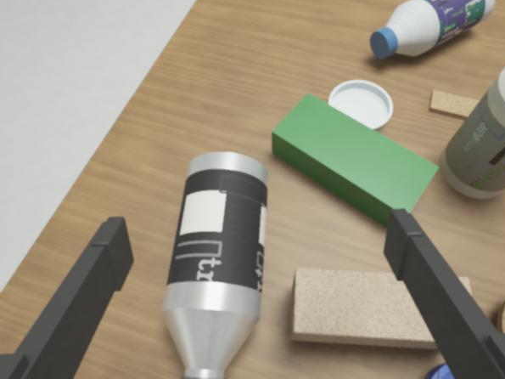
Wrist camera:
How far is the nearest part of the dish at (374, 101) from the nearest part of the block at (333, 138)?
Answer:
~0.6 centimetres
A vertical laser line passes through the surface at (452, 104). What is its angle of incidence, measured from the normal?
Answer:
~0 degrees
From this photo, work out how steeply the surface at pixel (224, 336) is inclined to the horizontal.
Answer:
~45 degrees
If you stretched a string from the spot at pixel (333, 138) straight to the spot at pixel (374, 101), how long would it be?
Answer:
~9.6 centimetres
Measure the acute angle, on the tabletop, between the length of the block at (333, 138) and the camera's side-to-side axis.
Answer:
~39 degrees
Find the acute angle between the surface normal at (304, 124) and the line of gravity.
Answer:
~0 degrees
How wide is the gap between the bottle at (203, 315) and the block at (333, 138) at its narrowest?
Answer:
~3.6 centimetres
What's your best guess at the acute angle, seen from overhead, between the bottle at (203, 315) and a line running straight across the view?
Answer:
~86 degrees
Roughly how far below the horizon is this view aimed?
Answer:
~63 degrees
